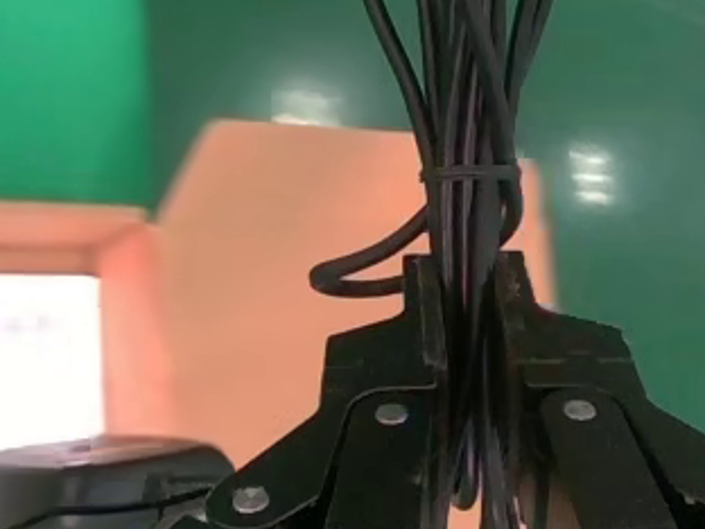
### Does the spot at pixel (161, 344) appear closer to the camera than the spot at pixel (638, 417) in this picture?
No.

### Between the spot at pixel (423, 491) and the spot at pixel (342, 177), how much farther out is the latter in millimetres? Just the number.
350

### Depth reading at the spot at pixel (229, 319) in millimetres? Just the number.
414

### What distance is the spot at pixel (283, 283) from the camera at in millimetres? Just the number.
429

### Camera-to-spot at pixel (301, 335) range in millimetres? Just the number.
431

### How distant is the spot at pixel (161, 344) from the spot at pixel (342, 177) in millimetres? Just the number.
114

